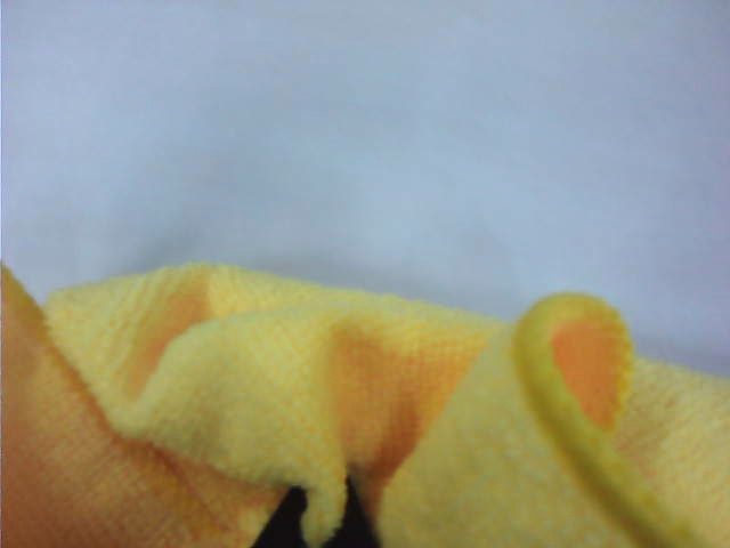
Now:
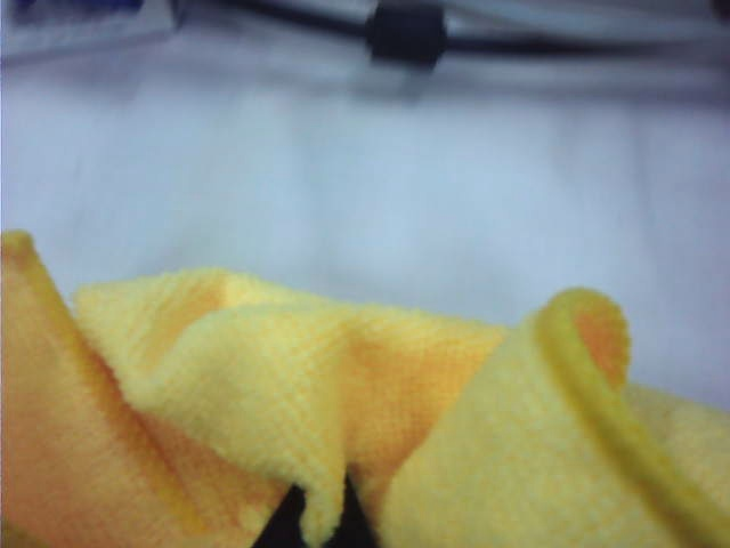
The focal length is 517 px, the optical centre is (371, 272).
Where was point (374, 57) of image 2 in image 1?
out of view
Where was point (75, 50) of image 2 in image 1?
out of view
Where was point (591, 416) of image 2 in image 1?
moved
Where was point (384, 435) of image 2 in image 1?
moved
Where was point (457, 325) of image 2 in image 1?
moved
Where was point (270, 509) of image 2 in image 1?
moved
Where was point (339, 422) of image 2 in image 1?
moved
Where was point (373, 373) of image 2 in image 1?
moved
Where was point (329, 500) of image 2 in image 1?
moved
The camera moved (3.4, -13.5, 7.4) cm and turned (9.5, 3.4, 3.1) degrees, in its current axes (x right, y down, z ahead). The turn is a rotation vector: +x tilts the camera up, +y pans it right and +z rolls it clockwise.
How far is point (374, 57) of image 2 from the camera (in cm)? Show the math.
Match in image 1: out of view, so can't triangulate
Depth by eye ~ 15.9 cm
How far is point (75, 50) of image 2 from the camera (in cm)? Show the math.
Match in image 1: out of view, so can't triangulate
Depth by eye ~ 17.2 cm
